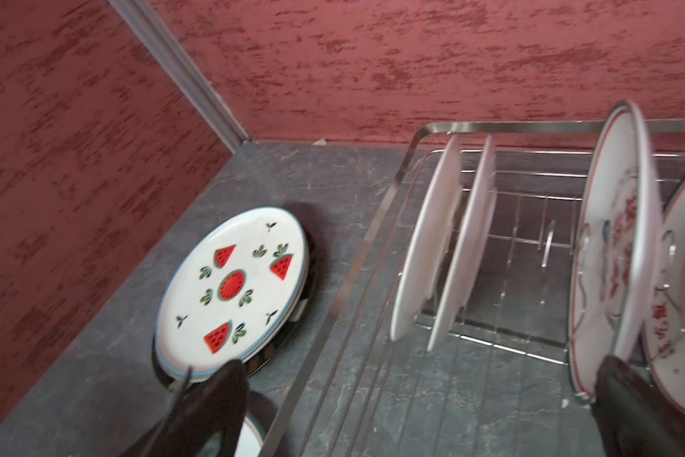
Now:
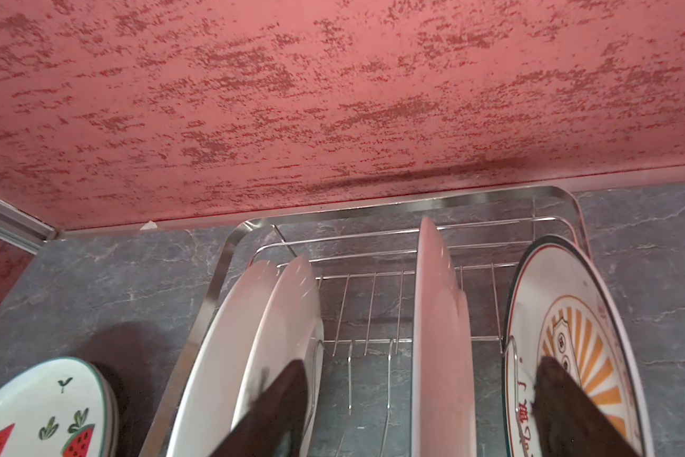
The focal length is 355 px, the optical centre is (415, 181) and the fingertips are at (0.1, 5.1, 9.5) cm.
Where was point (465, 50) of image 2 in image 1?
[651, 0]
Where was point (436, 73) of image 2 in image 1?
[616, 21]
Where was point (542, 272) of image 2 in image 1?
out of view
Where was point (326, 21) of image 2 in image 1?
out of view
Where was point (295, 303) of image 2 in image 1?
[488, 175]
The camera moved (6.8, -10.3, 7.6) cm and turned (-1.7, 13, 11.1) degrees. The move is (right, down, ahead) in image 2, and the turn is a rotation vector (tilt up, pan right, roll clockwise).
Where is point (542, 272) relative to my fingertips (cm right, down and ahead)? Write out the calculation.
In image 1: out of view, so can't triangulate
Depth by eye ≈ 24.6 cm
Right of the camera ≈ 8.8 cm
Down from the camera ≈ 5.9 cm
Offset = (right, down, depth) - fingertips = (8.8, 5.9, 24.6) - (0.1, 5.1, 9.5) = (8.7, 0.8, 15.1) cm
Between the fingers? no
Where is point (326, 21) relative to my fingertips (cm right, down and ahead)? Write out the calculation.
In image 1: out of view, so can't triangulate
Depth by eye ≈ 28.4 cm
Right of the camera ≈ -7.1 cm
Down from the camera ≈ -11.9 cm
Offset = (right, down, depth) - fingertips = (-7.1, -11.9, 28.4) - (0.1, 5.1, 9.5) = (-7.2, -17.0, 18.9) cm
Between the fingers? no
